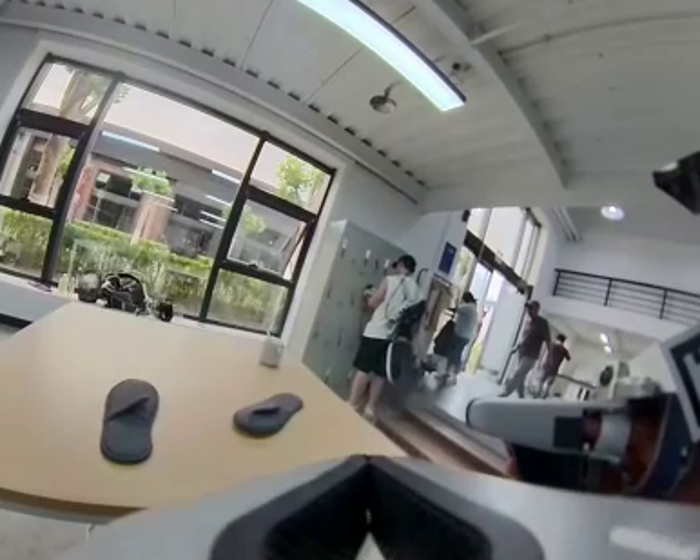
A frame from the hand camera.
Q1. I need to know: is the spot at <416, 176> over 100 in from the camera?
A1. yes

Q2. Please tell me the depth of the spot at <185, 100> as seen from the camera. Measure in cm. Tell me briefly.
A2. The distance from the camera to the spot at <185, 100> is 233.9 cm.

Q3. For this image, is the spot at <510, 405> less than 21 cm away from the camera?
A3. yes

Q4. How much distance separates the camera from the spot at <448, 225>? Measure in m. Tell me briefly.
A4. The camera is separated from the spot at <448, 225> by 4.041 m.

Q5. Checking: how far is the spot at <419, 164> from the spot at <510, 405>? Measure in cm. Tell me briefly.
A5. The distance separating the spot at <419, 164> and the spot at <510, 405> is roughly 338.9 cm.

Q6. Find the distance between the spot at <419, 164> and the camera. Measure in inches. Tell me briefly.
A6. The depth of the spot at <419, 164> is 122.5 in.

